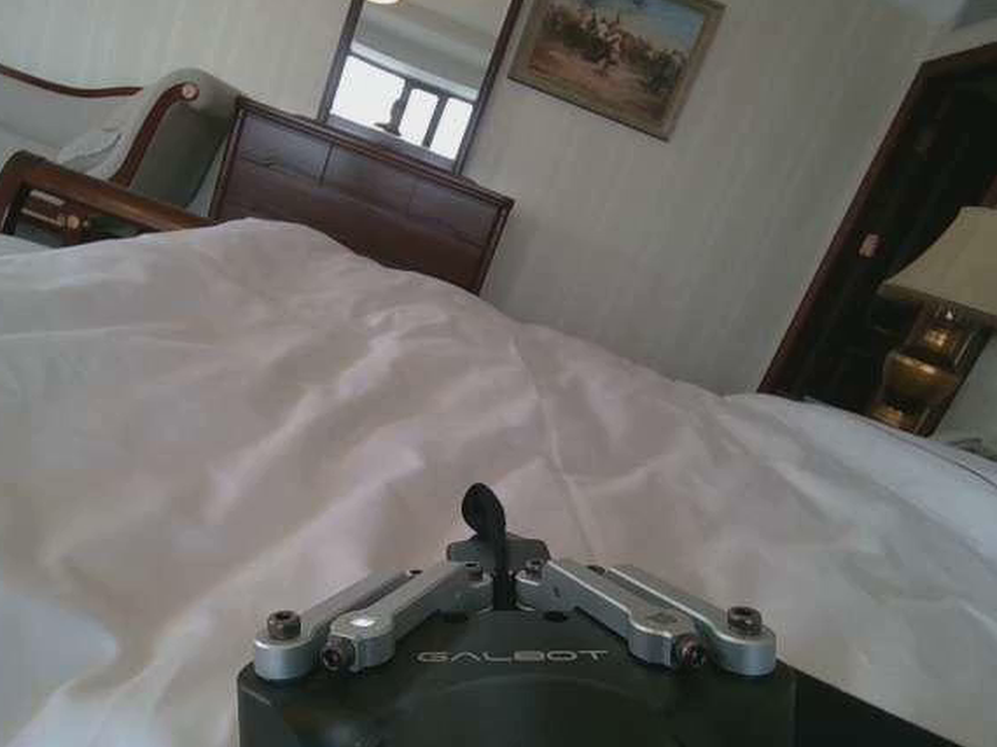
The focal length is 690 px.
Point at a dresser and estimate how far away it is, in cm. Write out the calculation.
Location: (413, 217)
Edge pixels: (226, 157), (499, 234)
Span in pixels = sqrt((499 - 226)**2 + (234 - 157)**2) = 284 px
True span ~ 112.6 cm
Depth = focal length * true span / span in pixels = 690 * 112.6 / 284 = 273.6 cm
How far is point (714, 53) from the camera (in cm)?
311.2
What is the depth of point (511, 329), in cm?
114.1
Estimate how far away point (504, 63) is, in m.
3.087
